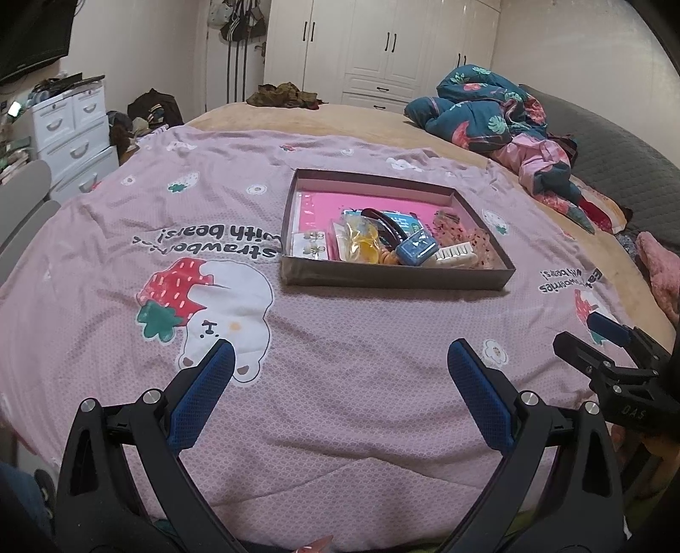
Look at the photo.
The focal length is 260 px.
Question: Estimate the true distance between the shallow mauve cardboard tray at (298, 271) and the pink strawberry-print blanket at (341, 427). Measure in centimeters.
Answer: About 15.8 cm

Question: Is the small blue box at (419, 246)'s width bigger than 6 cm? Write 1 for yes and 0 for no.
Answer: 0

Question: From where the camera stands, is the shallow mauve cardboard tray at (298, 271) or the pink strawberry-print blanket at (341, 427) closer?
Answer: The pink strawberry-print blanket

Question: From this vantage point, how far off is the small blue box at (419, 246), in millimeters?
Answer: About 281 mm

